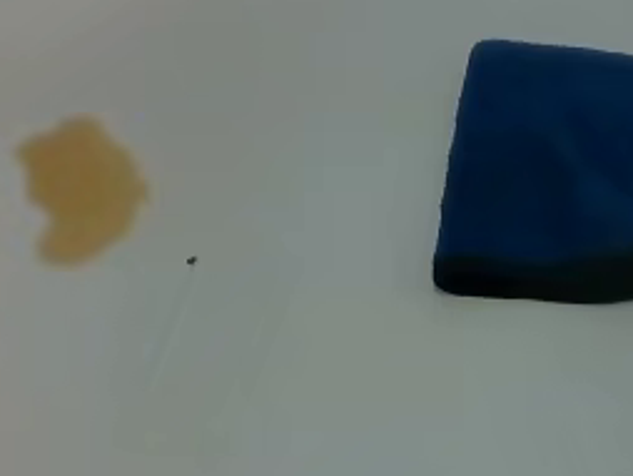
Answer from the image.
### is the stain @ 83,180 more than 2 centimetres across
Yes

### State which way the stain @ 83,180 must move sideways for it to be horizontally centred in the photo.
Right

